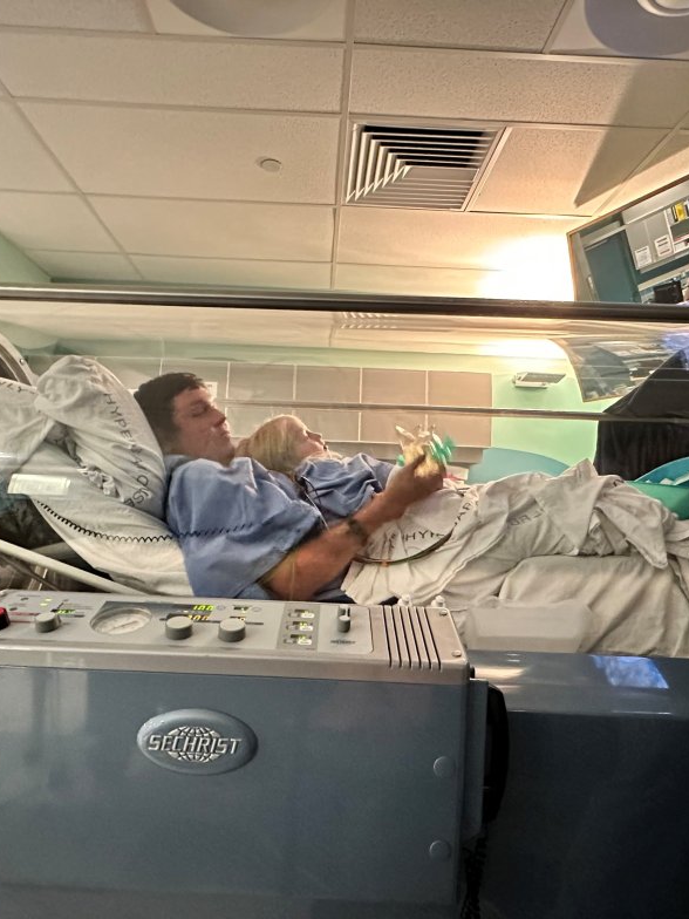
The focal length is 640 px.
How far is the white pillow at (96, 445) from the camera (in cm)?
105.7
